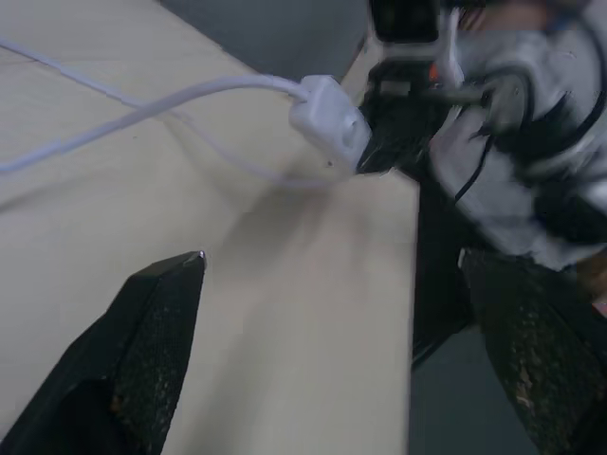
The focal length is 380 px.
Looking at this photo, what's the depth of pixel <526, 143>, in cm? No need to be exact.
Roughly 29 centimetres.
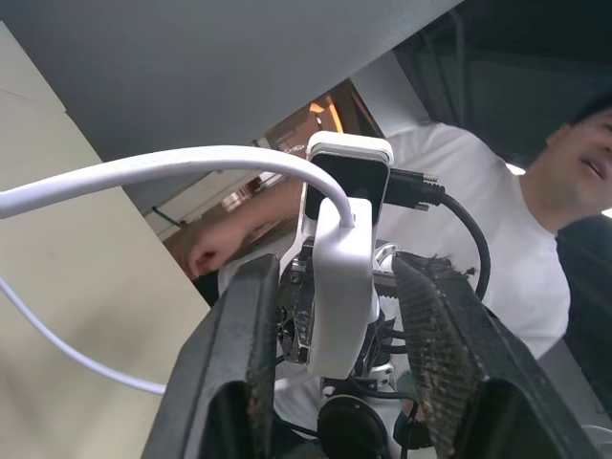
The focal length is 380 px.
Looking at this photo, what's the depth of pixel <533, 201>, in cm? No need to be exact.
Roughly 68 centimetres.
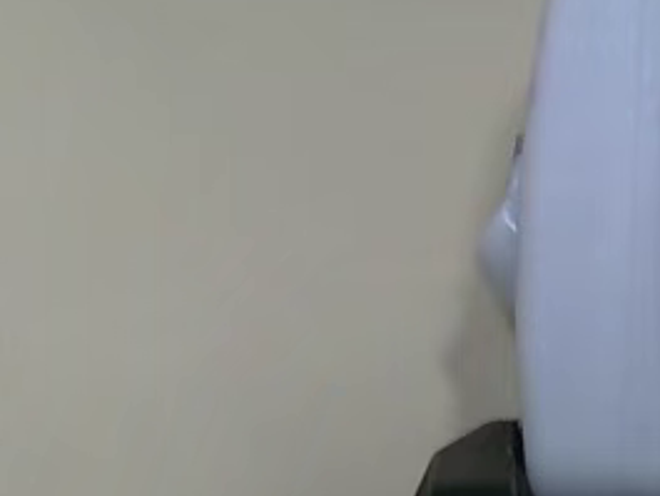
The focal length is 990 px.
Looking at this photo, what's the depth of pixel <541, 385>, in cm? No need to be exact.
Roughly 8 centimetres.
